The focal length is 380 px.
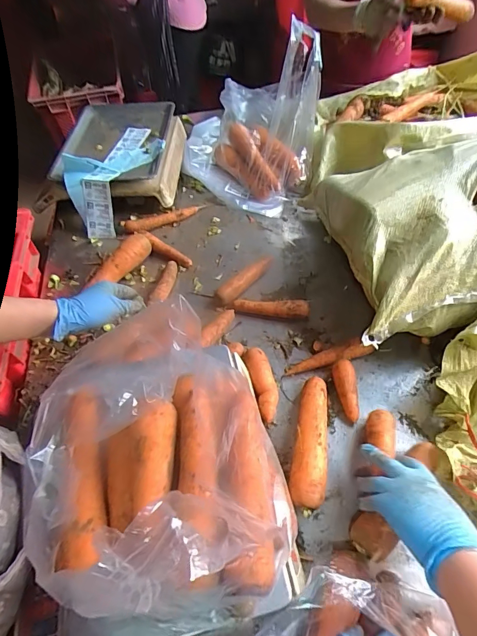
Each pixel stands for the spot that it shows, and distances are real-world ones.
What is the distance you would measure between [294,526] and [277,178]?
0.74 metres

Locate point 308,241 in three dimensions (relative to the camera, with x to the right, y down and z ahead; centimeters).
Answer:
(15.5, -16.8, 84.8)

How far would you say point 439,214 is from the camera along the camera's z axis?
1.989ft

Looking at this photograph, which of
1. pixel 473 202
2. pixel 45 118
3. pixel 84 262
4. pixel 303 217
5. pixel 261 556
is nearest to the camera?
pixel 261 556

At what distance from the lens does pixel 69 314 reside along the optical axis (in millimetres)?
524

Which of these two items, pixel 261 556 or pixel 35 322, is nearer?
pixel 261 556

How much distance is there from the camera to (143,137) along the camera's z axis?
3.053ft

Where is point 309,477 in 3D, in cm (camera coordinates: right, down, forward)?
(9.5, 21.3, 51.1)

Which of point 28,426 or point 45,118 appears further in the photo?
point 45,118

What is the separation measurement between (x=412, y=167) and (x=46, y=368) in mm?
744

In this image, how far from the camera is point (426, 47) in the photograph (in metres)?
1.96

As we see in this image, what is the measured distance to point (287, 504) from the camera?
0.41 m

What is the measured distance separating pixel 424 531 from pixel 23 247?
31.14 inches

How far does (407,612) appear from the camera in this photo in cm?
40.8

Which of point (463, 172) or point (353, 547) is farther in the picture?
point (463, 172)

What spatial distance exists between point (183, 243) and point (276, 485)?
57.3 cm

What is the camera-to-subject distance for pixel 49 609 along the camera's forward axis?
42.8 cm

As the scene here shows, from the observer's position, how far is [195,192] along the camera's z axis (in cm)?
95.8

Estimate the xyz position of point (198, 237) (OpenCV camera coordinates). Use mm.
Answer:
(-89, -179, 856)

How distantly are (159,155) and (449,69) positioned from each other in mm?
896

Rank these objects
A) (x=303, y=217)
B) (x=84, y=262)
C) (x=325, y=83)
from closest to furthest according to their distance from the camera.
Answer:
(x=84, y=262) → (x=303, y=217) → (x=325, y=83)

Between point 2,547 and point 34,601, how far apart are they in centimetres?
7.7

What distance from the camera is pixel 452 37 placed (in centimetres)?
186.0
